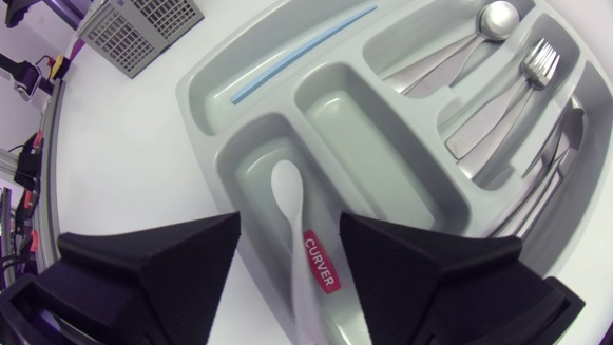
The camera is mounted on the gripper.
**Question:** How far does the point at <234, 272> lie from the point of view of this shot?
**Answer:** Approximately 6.3 inches

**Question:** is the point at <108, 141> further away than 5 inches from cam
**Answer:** Yes

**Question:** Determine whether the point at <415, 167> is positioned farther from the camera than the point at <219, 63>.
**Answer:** No

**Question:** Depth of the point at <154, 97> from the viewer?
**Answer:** Approximately 9.2 inches

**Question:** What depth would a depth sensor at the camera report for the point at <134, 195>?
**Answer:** Approximately 7.9 inches

